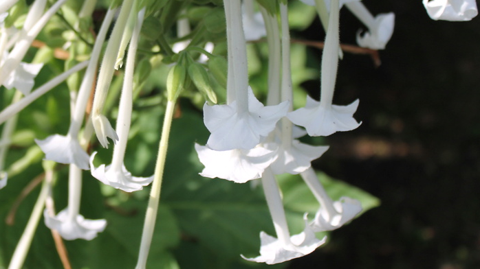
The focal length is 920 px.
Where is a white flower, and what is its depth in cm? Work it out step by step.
Position in the image: (241, 123)
Edges: (209, 131), (286, 112)
Span in the image = √((286 - 209)² + (131 - 112)²) = 79 px
Real span ≈ 3.1 cm
Depth = focal length · real span / span in the image = 920 · 3.1 / 79 = 36.1 cm
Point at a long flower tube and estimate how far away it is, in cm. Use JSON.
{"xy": [329, 57], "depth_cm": 38.9}
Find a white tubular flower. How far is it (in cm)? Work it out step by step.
Position in the image: (282, 230)
Edges: (266, 169), (290, 259)
Span in the image = √((290 - 266)² + (259 - 169)²) = 93 px
Real span ≈ 4.2 cm
Depth = focal length · real span / span in the image = 920 · 4.2 / 93 = 41.5 cm
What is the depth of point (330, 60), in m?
0.389
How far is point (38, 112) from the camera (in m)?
0.546
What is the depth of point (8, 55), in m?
0.420
